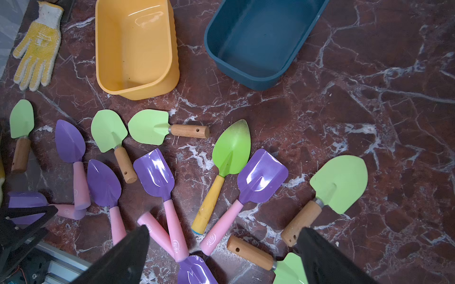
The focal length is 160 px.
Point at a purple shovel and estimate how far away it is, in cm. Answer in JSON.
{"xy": [264, 173], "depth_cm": 29.6}
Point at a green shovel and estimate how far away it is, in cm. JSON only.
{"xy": [233, 145], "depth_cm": 32.1}
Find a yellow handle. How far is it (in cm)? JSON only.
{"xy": [204, 213], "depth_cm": 28.5}
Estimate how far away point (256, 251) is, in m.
0.273
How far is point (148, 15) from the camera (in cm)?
39.9
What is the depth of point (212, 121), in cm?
34.1
